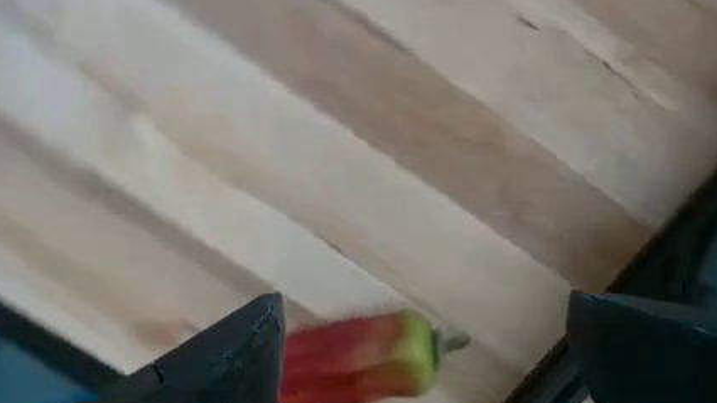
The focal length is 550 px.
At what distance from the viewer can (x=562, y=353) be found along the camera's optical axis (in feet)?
0.878

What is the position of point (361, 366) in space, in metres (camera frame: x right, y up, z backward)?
(0.002, -0.076, -0.246)

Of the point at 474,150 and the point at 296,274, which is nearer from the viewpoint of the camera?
the point at 474,150

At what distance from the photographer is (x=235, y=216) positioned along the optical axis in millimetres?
273

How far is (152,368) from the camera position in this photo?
71mm

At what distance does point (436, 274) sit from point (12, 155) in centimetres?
21.9

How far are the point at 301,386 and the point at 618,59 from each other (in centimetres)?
20.8

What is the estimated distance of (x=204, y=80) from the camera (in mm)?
256

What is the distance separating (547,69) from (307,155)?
115 mm

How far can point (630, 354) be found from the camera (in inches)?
3.20

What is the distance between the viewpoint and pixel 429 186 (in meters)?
0.258

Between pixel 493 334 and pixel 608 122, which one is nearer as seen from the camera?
pixel 608 122

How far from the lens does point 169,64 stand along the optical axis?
25.6 centimetres

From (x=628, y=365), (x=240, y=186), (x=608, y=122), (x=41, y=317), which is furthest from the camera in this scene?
(x=41, y=317)

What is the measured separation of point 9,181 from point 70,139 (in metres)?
0.042

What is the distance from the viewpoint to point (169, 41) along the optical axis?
253 millimetres

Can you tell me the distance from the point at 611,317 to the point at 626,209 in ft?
0.610

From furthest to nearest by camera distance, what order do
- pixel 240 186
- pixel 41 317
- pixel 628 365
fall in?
pixel 41 317
pixel 240 186
pixel 628 365

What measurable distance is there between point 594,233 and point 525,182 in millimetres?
42

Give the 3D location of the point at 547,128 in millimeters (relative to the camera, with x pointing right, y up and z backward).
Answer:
(86, 33, -246)

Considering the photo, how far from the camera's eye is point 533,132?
247mm

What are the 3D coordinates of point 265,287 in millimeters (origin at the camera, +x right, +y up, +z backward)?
(-48, -45, -281)

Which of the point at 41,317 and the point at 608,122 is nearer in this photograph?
the point at 608,122
